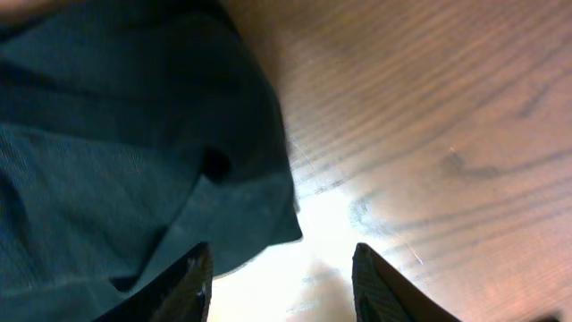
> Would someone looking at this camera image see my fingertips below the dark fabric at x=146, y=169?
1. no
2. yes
2. yes
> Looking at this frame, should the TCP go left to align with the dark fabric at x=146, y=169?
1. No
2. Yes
2. Yes
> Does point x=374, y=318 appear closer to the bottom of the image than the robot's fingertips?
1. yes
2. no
1. yes
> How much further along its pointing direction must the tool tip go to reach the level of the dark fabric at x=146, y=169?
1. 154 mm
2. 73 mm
2. 73 mm
